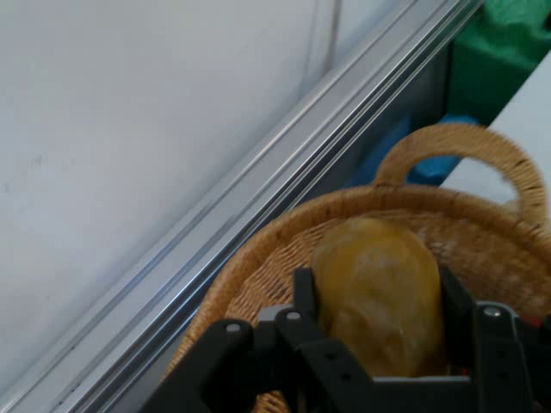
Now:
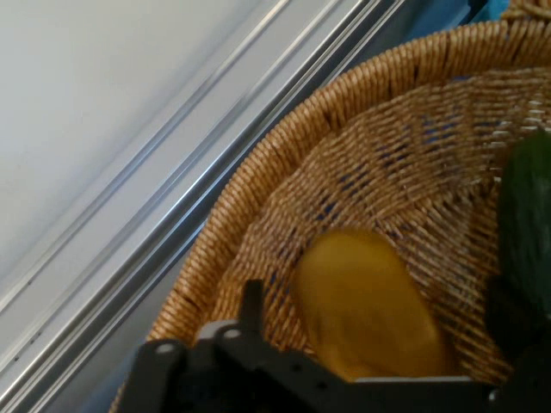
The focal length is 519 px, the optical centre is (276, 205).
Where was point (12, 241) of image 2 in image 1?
[59, 319]
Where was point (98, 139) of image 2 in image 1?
[125, 246]
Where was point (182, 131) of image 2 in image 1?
[185, 240]
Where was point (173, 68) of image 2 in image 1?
[180, 197]
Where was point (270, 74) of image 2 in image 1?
[247, 202]
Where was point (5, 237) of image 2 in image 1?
[54, 316]
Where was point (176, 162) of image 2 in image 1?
[180, 261]
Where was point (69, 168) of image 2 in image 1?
[103, 266]
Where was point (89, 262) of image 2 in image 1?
[115, 333]
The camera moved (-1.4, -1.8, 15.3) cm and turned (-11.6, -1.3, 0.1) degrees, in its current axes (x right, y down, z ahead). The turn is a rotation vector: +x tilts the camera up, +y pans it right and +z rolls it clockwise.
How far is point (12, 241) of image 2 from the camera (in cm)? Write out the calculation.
Match in image 1: (59, 319)
Lens distortion: small
With the camera's turn undone = (59, 319) rotated by (11.6, 1.3, -0.1) degrees = (78, 212)
Shift in x = 78 - 12 = 66 px
Pixels from centre = 78 - 276 = -198 px
Depth = (focal length * move right - pixels from centre * move ahead) / shift = (519 * (-1.4) - (-198) * 15.3) / 66 = (-726.6 - (-3029.4)) / 66 = 2302.8 / 66 = 34.9 cm
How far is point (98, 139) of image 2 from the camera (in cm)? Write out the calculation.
Match in image 1: (125, 246)
Lens distortion: small
With the camera's turn undone = (125, 246) rotated by (11.6, 1.3, -0.1) degrees = (137, 141)
Shift in x = 137 - 98 = 39 px
Pixels from centre = 137 - 276 = -139 px
Depth = (focal length * move right - pixels from centre * move ahead) / shift = (519 * (-1.4) - (-139) * 15.3) / 39 = (-726.6 - (-2126.7)) / 39 = 1400.1 / 39 = 35.9 cm
